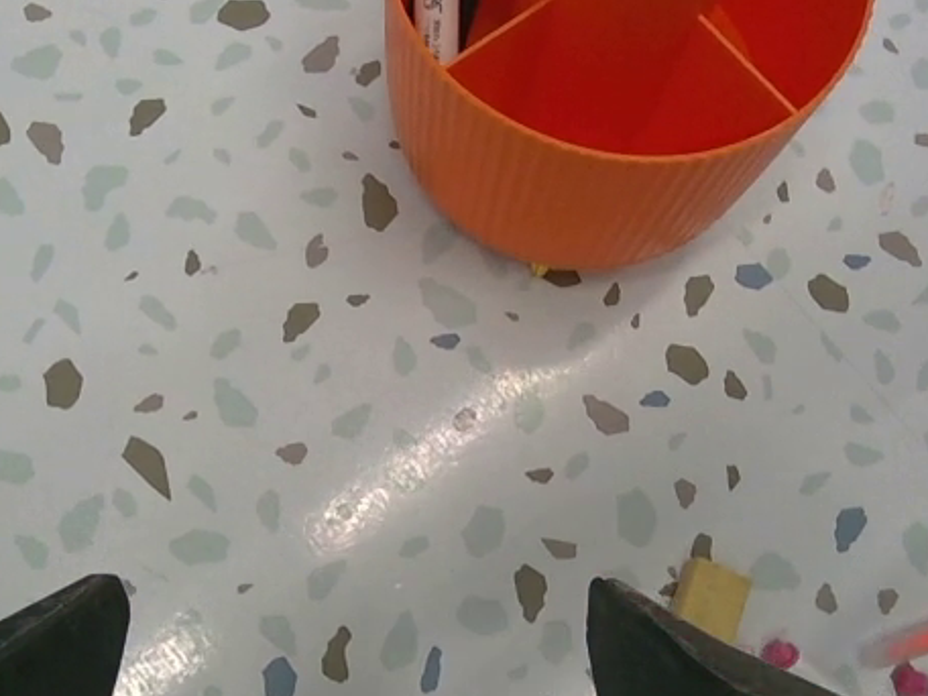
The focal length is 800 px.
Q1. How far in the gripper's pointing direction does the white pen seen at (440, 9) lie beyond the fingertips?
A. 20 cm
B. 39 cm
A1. A. 20 cm

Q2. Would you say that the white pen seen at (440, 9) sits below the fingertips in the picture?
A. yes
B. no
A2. B. no

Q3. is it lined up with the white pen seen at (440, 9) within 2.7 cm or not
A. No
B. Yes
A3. A. No

